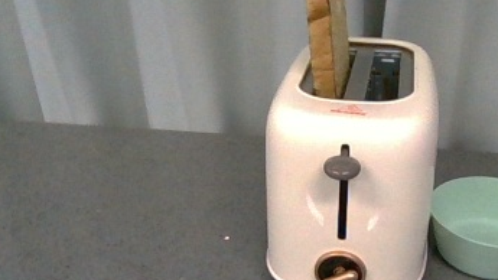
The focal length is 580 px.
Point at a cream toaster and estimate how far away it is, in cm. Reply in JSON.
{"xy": [350, 160], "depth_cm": 37.4}
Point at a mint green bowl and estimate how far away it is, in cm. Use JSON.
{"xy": [497, 228], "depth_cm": 56.5}
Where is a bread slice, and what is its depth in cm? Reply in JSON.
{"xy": [326, 23], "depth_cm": 41.1}
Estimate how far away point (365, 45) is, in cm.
53.4
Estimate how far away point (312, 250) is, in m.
0.43
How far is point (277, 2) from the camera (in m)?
0.65
